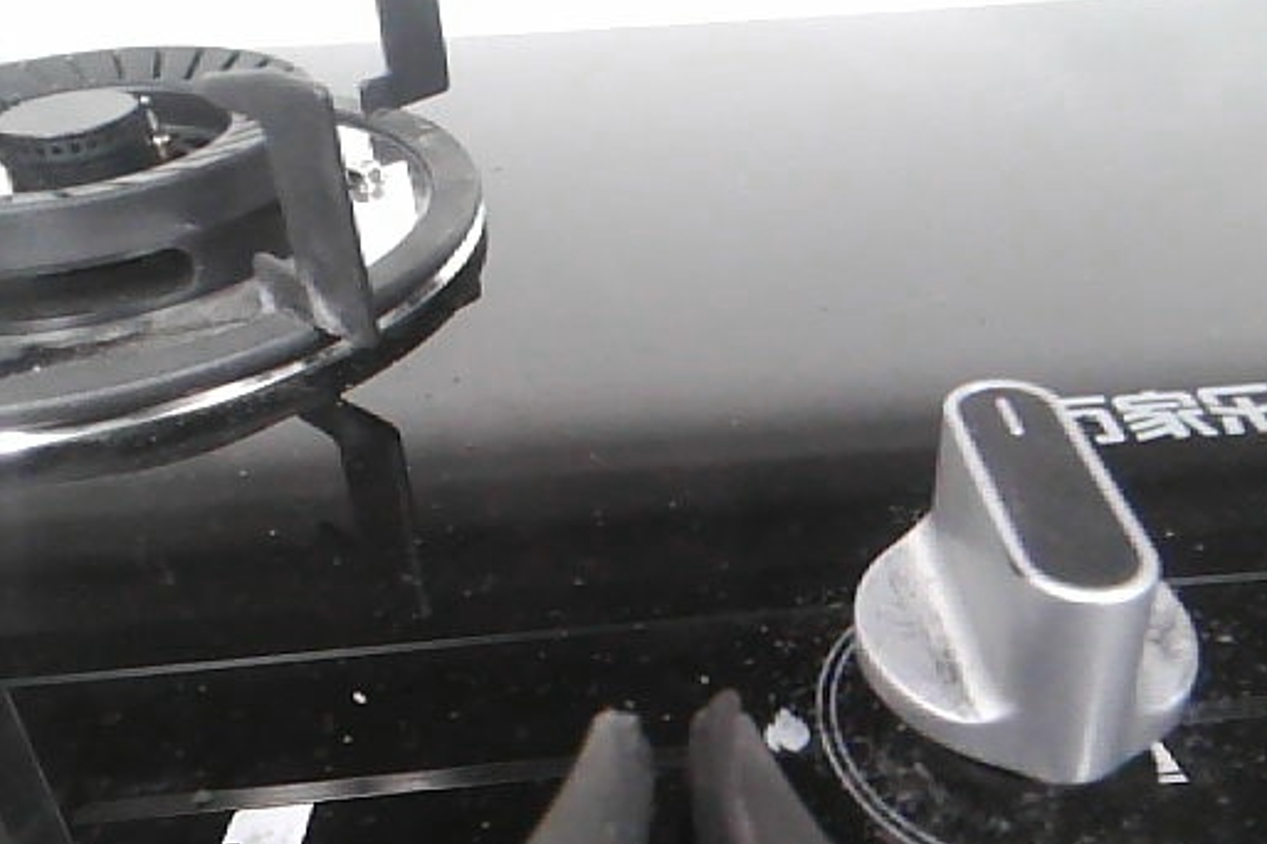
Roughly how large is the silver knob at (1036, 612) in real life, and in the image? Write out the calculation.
Actual span ≈ 3.8 cm
Endpoints: (970, 756), (1103, 470)
Span in pixels = √((1103 - 970)² + (756 - 470)²) = 315 px
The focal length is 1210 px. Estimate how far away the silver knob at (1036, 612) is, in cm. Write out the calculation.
Depth = focal length × actual span / span in pixels = 1210 × 3.8 / 315 = 14.6 cm
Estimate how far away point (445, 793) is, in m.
0.17
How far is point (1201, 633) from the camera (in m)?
0.19
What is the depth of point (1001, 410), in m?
0.16
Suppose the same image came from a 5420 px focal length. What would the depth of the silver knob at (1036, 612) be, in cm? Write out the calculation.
Depth = focal length × actual span / span in pixels = 5420 × 3.8 / 315 = 65.4 cm
